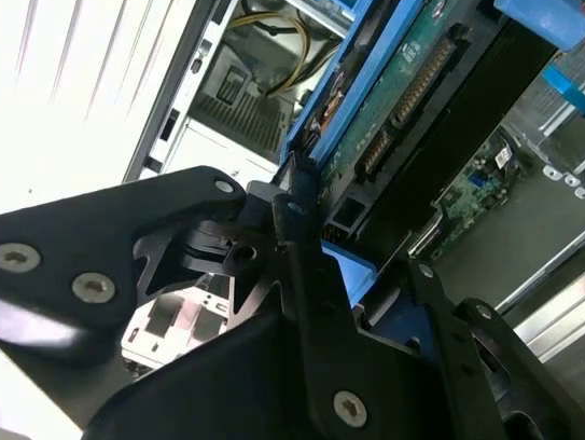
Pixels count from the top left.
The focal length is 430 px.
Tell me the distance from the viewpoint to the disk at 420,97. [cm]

10.8 cm

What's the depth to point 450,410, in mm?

73 mm

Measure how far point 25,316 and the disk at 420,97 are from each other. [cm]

9.6 cm

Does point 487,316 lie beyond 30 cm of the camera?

no

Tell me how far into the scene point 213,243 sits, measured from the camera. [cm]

10.7 cm

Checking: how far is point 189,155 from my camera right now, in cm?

33.0 cm

